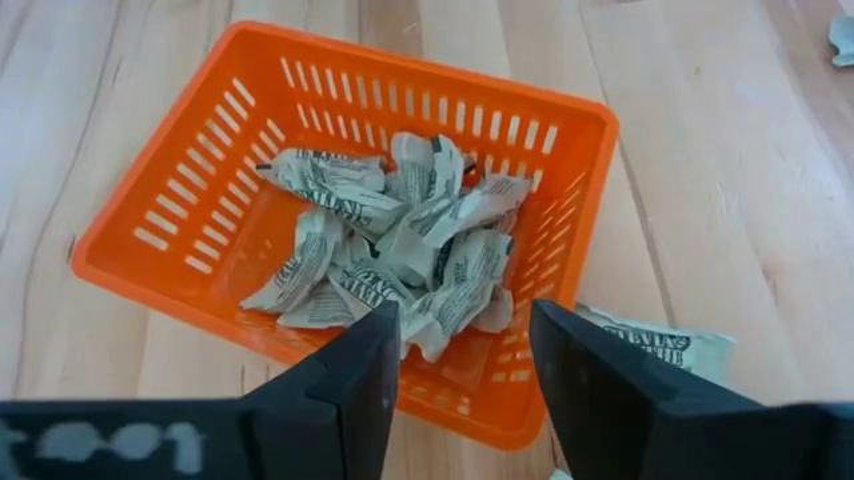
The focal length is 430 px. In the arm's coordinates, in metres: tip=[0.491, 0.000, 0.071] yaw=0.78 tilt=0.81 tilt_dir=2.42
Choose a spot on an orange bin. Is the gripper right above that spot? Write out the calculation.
Orange bin: pixel (184, 244)
Where the gripper would land: (468, 367)
Gap right in the picture: about -0.111 m
Gap up in the picture: about 0.044 m
Picture right, in the arm's axes = (cos(yaw), sin(yaw)) = (cos(0.78), sin(0.78)) = (0.711, 0.703)
Picture up, in the arm's axes = (-sin(yaw), cos(yaw)) = (-0.703, 0.711)
Move = gap right * picture right + gap up * picture up = -0.111 * (0.711, 0.703) + 0.044 * (-0.703, 0.711) = (-0.110, -0.047) m
Goal = tip + move = (0.491, 0.000) + (-0.110, -0.047) = (0.381, -0.047) m
Length of the move = sqrt((-0.110)^2 + (-0.047)^2) = 0.120 m
Lined up (within 0.02 m)? 0.120 >= 0.02, so no
